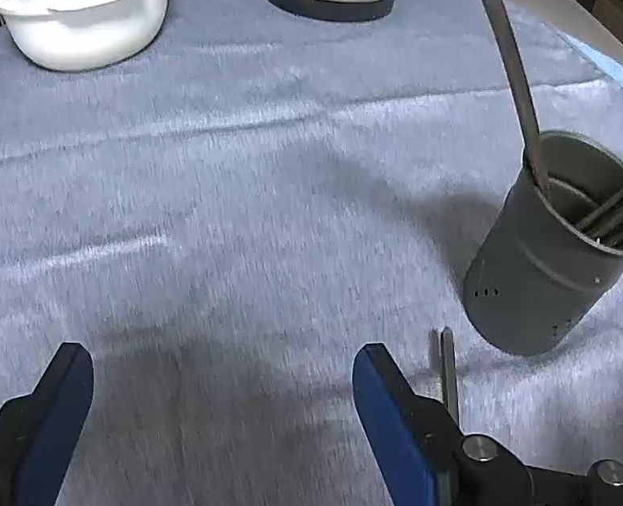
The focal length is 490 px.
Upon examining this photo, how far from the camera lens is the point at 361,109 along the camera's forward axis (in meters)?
0.39

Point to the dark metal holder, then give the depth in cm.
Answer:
(545, 253), 21.0 cm

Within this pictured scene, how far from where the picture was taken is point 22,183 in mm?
299

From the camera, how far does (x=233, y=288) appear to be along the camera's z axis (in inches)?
10.66

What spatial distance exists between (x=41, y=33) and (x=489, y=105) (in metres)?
0.41

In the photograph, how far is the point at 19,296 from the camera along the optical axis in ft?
0.81

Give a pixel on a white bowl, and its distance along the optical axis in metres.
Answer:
(85, 13), 0.336 metres

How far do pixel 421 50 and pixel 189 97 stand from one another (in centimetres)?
24.9

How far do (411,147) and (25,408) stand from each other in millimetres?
334

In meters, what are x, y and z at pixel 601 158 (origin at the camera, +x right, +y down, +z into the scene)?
(0.159, -0.047, 0.229)

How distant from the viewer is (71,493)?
7.38 inches

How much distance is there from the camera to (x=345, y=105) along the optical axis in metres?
0.39

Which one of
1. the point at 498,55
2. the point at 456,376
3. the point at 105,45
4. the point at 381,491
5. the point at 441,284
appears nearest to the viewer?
the point at 381,491

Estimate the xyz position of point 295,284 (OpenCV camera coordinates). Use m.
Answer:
(-0.009, 0.018, 0.277)

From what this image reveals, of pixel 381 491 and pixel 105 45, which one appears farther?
pixel 105 45

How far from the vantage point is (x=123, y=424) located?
213 millimetres

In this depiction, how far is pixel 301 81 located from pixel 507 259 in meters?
0.25

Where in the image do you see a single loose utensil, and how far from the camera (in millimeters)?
(446, 373), 251 millimeters

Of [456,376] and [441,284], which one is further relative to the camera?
[441,284]

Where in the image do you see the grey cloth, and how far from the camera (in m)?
(205, 189), 0.315 m

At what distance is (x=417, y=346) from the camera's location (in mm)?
262
